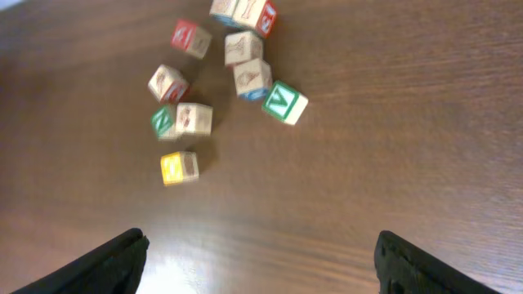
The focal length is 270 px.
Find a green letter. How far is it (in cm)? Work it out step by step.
Position in the image: (285, 103)
Opposite edges: (268, 93), (301, 113)
Span in the image = √((301 − 268)² + (113 − 93)²) = 39 px
True span ≈ 3.9 cm
Depth = focal length × true span ÷ span in the image = 270 × 3.9 ÷ 39 = 27.0 cm
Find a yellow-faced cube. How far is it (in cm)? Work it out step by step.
Position in the image: (179, 167)
Opposite edges: (161, 170), (197, 165)
Span in the image = √((197 − 161)² + (170 − 165)²) = 36 px
True span ≈ 4.3 cm
Depth = focal length × true span ÷ span in the image = 270 × 4.3 ÷ 36 = 32.2 cm
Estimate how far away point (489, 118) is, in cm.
20.9
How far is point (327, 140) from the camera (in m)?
0.264
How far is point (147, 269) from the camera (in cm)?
36.3
